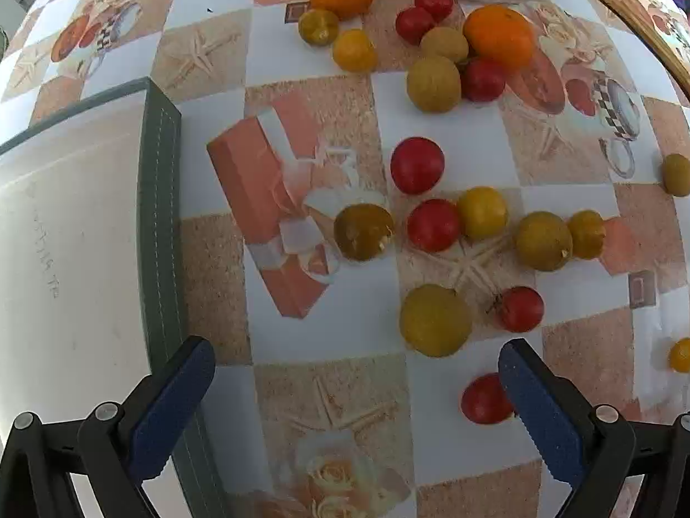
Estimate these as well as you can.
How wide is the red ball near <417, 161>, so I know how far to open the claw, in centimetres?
2.2 cm
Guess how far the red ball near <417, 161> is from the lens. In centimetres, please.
13.2 cm
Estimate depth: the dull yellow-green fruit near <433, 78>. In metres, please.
0.134 m
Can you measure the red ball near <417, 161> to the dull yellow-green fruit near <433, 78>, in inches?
1.6 in
